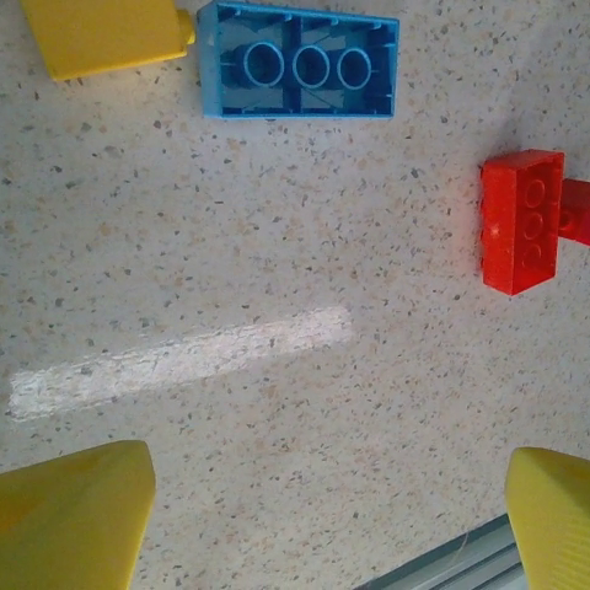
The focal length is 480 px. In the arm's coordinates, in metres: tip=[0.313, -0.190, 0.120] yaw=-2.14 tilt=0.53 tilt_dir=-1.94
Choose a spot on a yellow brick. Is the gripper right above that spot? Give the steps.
Yellow brick: pixel (101, 31)
Where the gripper would land: (187, 294)
Error right in the image ≈ -0.019 m
Error up in the image ≈ 0.086 m
Image right, in the arm's axes = (cos(yaw), sin(yaw)) = (cos(-2.14), sin(-2.14)) = (-0.539, -0.842)
Image up, in the arm's axes = (-sin(yaw), cos(yaw)) = (0.842, -0.539)
Move = error right * image right + error up * image up = -0.019 * (-0.539, -0.842) + 0.086 * (0.842, -0.539) = (0.083, -0.030) m
Target = tip + move = (0.313, -0.190) + (0.083, -0.030) = (0.396, -0.220) m
Distance to move = sqrt(0.083^2 + (-0.030)^2) = 0.088 m
Lined up (within 0.02 m)? 0.088 >= 0.02, so no
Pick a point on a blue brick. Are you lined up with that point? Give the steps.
Blue brick: pixel (298, 59)
Where the gripper would land: (187, 294)
Error right in the image ≈ 0.037 m
Error up in the image ≈ 0.081 m
Image right, in the arm's axes = (cos(yaw), sin(yaw)) = (cos(-2.14), sin(-2.14)) = (-0.539, -0.842)
Image up, in the arm's axes = (-sin(yaw), cos(yaw)) = (0.842, -0.539)
Move = error right * image right + error up * image up = 0.037 * (-0.539, -0.842) + 0.081 * (0.842, -0.539) = (0.048, -0.075) m
Target = tip + move = (0.313, -0.190) + (0.048, -0.075) = (0.361, -0.265) m
Distance to move = sqrt(0.048^2 + (-0.075)^2) = 0.089 m
Lined up (within 0.02 m)? 0.089 >= 0.02, so no
